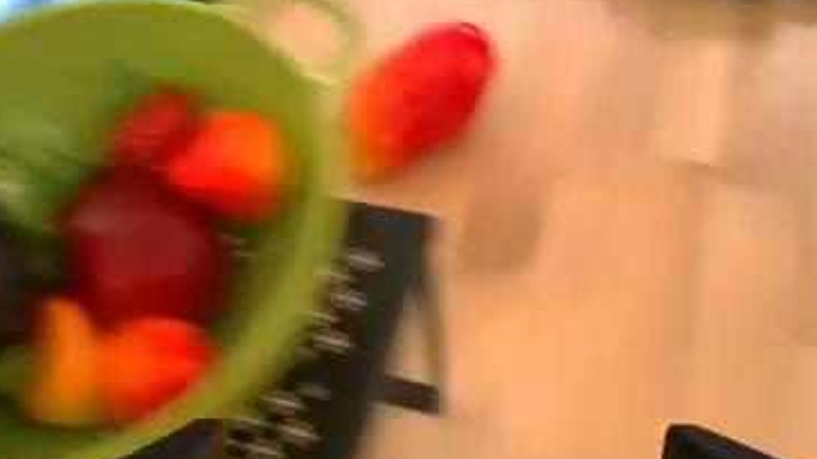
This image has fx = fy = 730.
1. What's the span of the red strawberry at [158, 124] along its longest direction?
1) 0.007 m
2) 0.030 m
3) 0.004 m
4) 0.015 m
2) 0.030 m
2. How far away does the red strawberry at [158, 124] sit from the point where this was shot?
1) 0.024 m
2) 0.050 m
3) 0.213 m
4) 0.103 m
3) 0.213 m
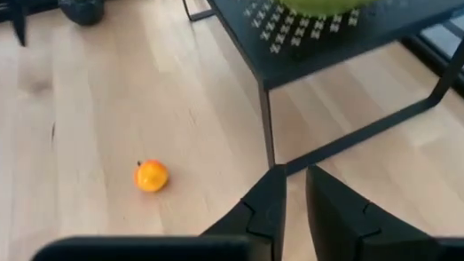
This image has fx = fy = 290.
3. How far away does the orange-yellow fruit at [151, 174] sit from the point where this was shot?
1) 0.289 m
2) 0.168 m
1) 0.289 m
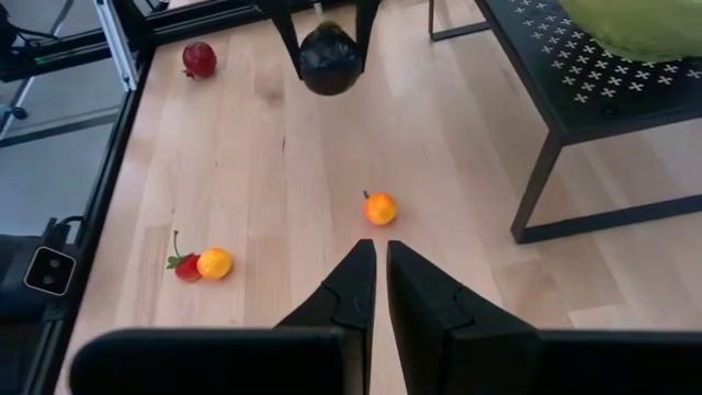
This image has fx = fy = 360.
4. How far away does the fruit at [381, 206] sit from the point where this was shot?
1) 0.200 m
2) 0.344 m
2) 0.344 m
